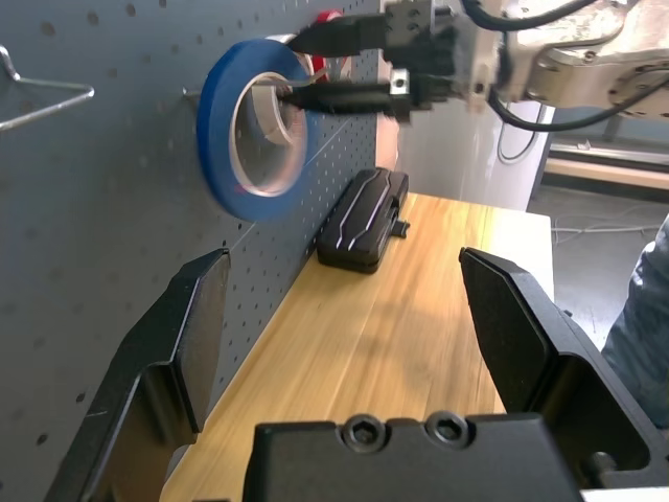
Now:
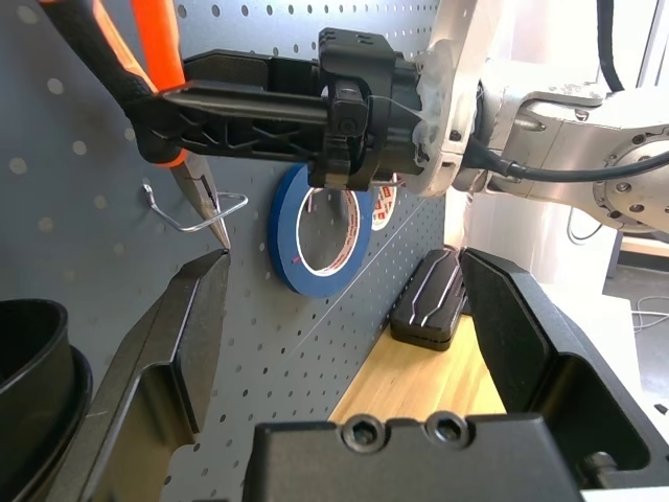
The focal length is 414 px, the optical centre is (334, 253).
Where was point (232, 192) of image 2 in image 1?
[88, 88]
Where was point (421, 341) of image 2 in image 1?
[349, 265]
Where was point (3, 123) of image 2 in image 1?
out of view
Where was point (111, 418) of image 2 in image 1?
on the gripper
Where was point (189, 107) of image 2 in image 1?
out of view
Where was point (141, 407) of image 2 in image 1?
on the gripper
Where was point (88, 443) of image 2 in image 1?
on the gripper
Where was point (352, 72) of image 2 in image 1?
out of view
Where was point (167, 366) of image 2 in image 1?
on the gripper
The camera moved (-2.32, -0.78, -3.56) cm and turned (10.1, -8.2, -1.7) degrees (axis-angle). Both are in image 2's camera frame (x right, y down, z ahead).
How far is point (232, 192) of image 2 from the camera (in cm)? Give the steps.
Match in image 1: (88, 88)
Lens distortion: small
Without the rotation = (88, 88) rotated by (-10.1, 8.2, 1.7) degrees = (176, 170)
Shift in x = 176 − 232 = -56 px
Pixels from centre = 176 − 334 = -158 px
Depth = (focal length × move right − pixels from centre × move ahead) ÷ shift = (414 × (-2.32) − (-158) × (-3.56)) ÷ (-56) = (-960.48 − 562.48) ÷ (-56) = -1522.96 ÷ (-56) = 27.2 cm
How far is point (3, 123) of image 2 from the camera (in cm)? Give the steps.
Match in image 1: out of view, so can't triangulate
Estimated depth ≈ 14.9 cm
